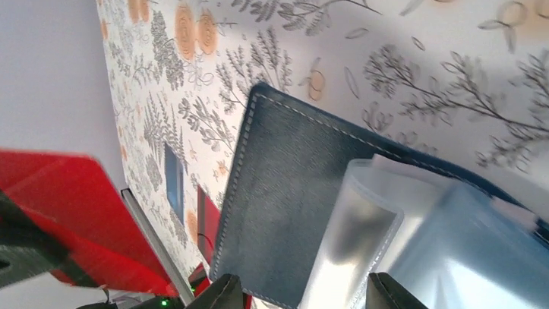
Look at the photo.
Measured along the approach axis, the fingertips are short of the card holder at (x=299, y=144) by 4cm.
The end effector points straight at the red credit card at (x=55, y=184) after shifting 7cm to the left and 3cm up.
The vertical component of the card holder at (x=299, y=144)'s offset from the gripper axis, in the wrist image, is 3cm up.
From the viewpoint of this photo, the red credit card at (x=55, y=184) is 9cm away.
